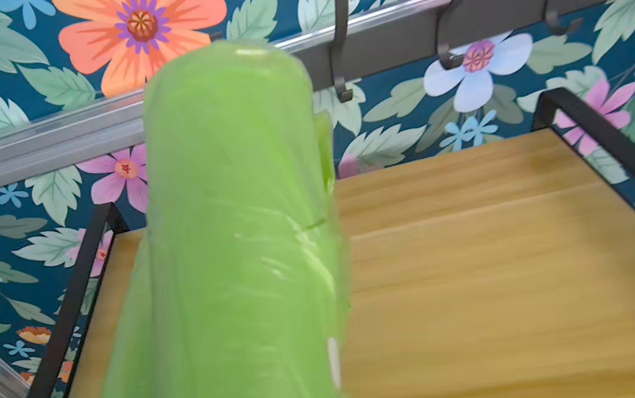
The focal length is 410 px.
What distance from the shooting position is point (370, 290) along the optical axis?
0.689 feet

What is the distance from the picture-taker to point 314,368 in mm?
72

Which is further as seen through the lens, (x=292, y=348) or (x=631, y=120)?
(x=631, y=120)

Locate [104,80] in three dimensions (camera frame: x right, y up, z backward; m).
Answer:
(-0.166, 0.085, -0.307)

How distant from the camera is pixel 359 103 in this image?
1.242ft

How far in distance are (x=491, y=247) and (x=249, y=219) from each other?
0.565ft

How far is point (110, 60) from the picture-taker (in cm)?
30.1

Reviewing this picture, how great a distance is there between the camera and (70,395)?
18.5 cm

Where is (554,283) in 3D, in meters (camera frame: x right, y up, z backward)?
(0.105, -0.037, -0.197)

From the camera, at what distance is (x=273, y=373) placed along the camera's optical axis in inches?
2.66

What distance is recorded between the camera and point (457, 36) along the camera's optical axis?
13.03 inches

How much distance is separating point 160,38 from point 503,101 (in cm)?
30.5

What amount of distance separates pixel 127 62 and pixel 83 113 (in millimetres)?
51

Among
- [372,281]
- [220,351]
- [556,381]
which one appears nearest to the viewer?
[220,351]

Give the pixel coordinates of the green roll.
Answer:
(247, 317)

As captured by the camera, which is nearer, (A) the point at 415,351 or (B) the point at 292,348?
(B) the point at 292,348

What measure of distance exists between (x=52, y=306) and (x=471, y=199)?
44.2 cm

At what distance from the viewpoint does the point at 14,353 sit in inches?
17.82
